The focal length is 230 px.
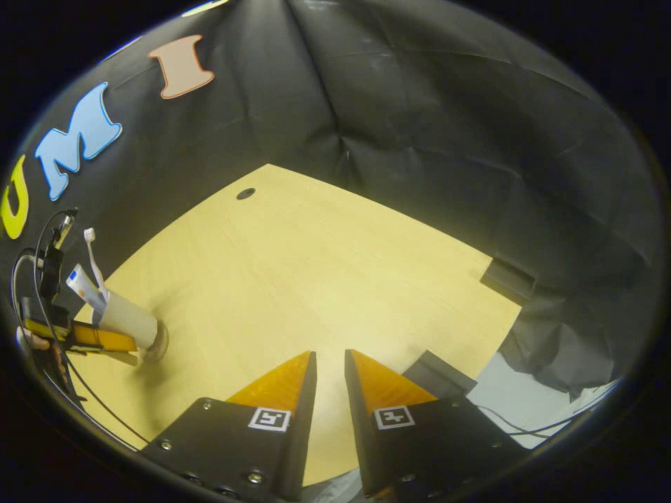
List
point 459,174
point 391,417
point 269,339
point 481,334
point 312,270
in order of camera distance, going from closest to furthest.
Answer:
point 391,417 < point 481,334 < point 269,339 < point 312,270 < point 459,174

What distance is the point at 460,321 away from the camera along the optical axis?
22.5 cm

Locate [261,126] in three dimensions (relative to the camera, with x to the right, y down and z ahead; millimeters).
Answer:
(-226, -465, 612)

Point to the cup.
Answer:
(128, 319)

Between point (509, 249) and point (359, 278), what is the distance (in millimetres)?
494

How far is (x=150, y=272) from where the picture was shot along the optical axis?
435 mm

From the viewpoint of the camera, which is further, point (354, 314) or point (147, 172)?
point (147, 172)

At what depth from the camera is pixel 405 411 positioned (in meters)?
0.07

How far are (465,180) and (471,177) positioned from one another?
0.077 feet

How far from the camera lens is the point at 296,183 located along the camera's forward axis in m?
0.55

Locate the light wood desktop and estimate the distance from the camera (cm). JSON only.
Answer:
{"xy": [303, 279], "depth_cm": 31.9}

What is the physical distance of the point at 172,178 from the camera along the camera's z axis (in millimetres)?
533

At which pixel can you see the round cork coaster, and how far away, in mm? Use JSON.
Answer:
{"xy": [159, 343], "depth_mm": 263}

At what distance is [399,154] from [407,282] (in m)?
0.51

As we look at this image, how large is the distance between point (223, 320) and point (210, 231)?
0.28 metres

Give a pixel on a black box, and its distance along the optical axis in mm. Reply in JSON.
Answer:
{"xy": [508, 278], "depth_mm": 228}

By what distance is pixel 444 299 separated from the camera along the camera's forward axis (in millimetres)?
251

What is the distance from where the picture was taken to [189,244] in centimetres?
46.9

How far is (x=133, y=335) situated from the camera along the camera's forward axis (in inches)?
8.39

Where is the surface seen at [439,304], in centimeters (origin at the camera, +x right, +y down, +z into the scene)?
(12.4, 6.9, 24.7)

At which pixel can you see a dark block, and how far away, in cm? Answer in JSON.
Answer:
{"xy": [436, 370], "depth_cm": 17.6}

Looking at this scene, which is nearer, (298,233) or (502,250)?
(298,233)
